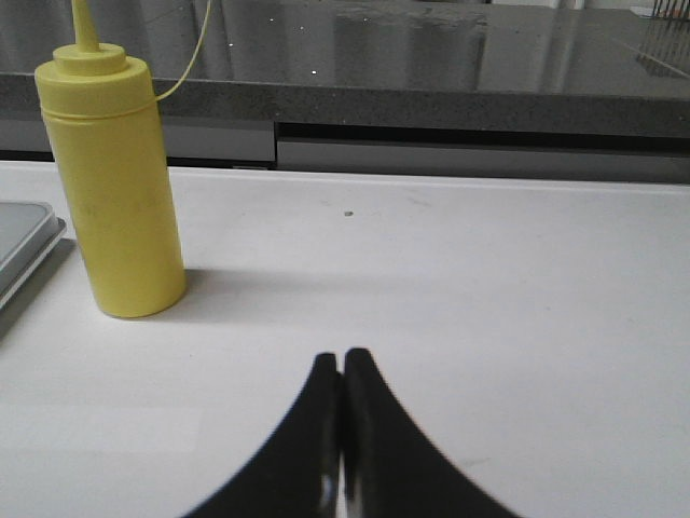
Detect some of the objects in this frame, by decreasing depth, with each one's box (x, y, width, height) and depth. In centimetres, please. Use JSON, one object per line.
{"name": "gray metal tray", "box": [0, 202, 66, 107], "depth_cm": 39.4}
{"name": "yellow squeeze bottle", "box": [36, 0, 149, 317], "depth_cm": 28.6}

